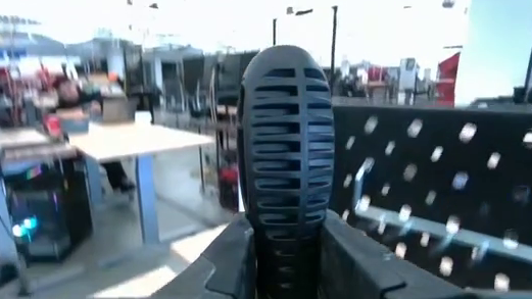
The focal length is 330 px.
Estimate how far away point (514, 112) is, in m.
0.153
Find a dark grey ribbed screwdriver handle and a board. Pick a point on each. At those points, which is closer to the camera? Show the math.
Dark grey ribbed screwdriver handle: pixel (286, 145), depth ≈ 8.9 cm
Board: pixel (453, 195), depth ≈ 17.4 cm
Depths: 8.9 < 17.4
Closer to the camera: dark grey ribbed screwdriver handle
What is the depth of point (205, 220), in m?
2.708
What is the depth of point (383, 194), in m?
0.202
